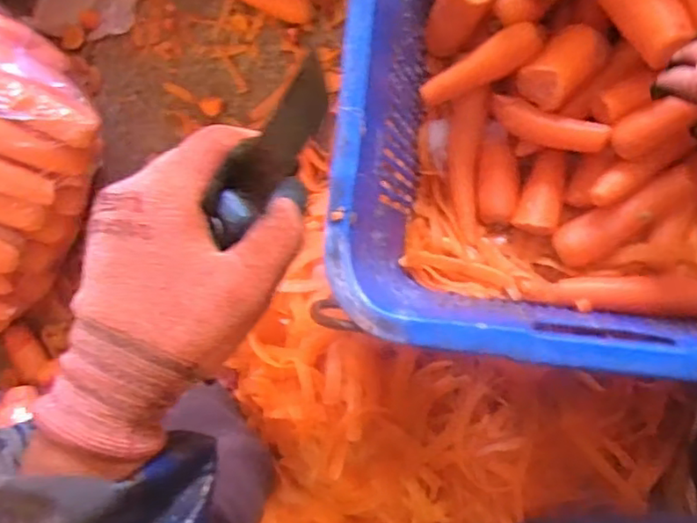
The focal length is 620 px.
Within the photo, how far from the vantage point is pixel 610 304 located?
1.980ft

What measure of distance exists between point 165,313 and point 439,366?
1.287 feet

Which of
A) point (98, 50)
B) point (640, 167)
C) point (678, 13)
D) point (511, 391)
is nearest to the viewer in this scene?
point (678, 13)

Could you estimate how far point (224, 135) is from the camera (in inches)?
10.41

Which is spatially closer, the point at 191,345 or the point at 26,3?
the point at 191,345

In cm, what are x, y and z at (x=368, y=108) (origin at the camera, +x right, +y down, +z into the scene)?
(1.6, -11.9, 48.5)

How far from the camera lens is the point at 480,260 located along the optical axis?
0.655 metres

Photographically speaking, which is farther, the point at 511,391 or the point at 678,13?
the point at 511,391

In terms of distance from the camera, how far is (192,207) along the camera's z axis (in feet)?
0.815

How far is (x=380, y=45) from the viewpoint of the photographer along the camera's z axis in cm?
50.0

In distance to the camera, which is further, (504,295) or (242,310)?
(504,295)

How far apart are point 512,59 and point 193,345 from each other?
46.5 cm

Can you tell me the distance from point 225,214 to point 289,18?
1.897ft

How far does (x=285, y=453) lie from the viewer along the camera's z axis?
604 millimetres

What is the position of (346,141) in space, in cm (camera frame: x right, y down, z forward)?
(-0.1, -9.1, 47.2)

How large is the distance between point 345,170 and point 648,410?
427 mm

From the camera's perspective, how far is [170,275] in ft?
0.803

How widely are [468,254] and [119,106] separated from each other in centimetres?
50.9

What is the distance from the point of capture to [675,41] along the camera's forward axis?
0.523 meters

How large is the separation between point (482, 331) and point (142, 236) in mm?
276

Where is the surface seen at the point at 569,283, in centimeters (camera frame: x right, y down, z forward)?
(22.9, 2.3, 62.8)

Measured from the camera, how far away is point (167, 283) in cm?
24.4

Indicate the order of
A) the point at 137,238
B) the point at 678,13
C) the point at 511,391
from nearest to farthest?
the point at 137,238, the point at 678,13, the point at 511,391
